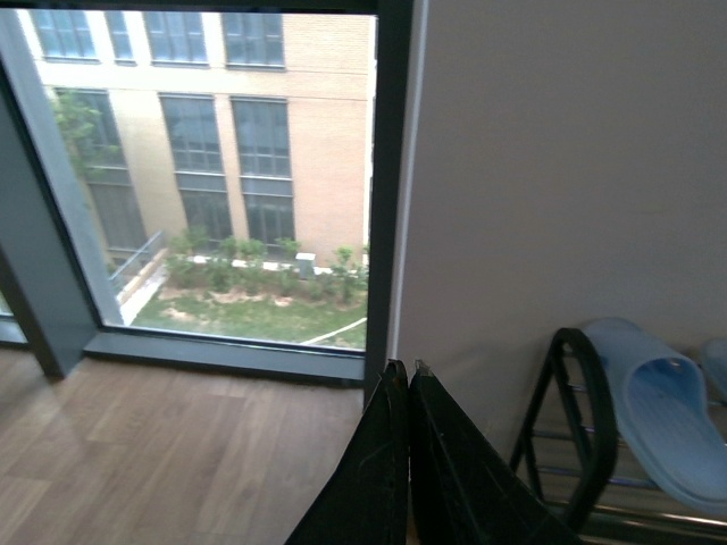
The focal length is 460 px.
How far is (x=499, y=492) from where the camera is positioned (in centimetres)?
6.3

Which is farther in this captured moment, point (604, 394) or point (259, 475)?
point (259, 475)

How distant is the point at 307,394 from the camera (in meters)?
1.12

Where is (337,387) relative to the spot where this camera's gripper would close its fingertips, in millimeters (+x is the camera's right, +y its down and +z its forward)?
(-72, 252, 1041)

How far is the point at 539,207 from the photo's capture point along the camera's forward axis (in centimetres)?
49.6

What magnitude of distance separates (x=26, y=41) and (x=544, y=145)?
1.01 meters

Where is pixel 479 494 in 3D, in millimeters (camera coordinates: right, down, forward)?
(16, 30, 62)

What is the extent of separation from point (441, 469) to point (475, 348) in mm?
561

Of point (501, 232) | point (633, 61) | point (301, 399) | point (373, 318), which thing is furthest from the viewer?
point (301, 399)

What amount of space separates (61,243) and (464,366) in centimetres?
101.8

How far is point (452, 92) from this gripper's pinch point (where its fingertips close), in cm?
40.8

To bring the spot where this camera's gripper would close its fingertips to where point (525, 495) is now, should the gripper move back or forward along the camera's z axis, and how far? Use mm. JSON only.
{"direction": "back", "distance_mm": 39}

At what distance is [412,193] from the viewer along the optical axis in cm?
50.9

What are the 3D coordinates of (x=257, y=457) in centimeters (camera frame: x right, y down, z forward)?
(-22.6, 38.1, 96.6)

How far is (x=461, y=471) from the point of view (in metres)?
0.07

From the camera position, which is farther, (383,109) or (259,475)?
(259,475)

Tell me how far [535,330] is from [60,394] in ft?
3.64

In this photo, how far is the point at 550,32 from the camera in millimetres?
406

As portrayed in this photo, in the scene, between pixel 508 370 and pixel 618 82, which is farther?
pixel 508 370

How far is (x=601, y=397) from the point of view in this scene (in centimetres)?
41.9

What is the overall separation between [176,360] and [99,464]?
0.30 metres

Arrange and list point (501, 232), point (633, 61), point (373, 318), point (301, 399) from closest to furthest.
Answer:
point (633, 61)
point (501, 232)
point (373, 318)
point (301, 399)

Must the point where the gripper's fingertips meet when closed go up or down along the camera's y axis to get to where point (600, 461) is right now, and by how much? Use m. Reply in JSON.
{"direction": "down", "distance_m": 0.142}

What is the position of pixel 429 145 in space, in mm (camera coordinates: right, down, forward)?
(70, -140, 477)

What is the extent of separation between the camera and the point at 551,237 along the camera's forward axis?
514 mm

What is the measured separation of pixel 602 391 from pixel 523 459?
0.26 m

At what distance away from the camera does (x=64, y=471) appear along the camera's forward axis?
0.93 m
